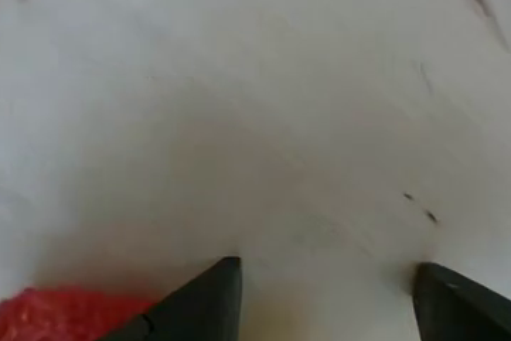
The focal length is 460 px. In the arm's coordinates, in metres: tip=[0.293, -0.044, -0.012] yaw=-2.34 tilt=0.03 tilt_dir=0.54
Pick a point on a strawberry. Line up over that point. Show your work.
Strawberry: at (58, 323)
Spot straight below the gripper: (331, 280)
Gap right in the image ≈ -0.059 m
Gap up in the image ≈ -0.003 m
Image right, in the arm's axes = (cos(yaw), sin(yaw)) = (cos(-2.34), sin(-2.34)) = (-0.696, -0.718)
Image up, in the arm's axes = (-sin(yaw), cos(yaw)) = (0.718, -0.696)
Move = gap right × image right + gap up × image up = -0.059 × (-0.696, -0.718) + (-0.003) × (0.718, -0.696) = (0.039, 0.044) m
Target = tip + move = (0.293, -0.044) + (0.039, 0.044) = (0.332, 0.000) m
Length of the move = √(0.039² + 0.044²) = 0.059 m
Lined up already (within 0.02 m)? 0.059 ≥ 0.02, so no
